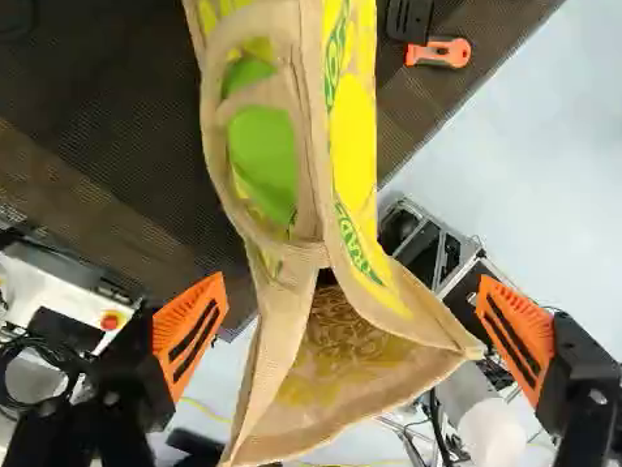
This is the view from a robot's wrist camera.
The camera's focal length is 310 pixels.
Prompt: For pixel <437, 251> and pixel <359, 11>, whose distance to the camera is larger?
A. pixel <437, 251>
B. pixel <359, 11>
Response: A

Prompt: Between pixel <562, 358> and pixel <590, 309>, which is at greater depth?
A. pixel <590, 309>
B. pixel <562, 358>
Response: A

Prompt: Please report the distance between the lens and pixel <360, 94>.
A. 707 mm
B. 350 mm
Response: B

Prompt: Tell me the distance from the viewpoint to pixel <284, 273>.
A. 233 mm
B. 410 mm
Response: A

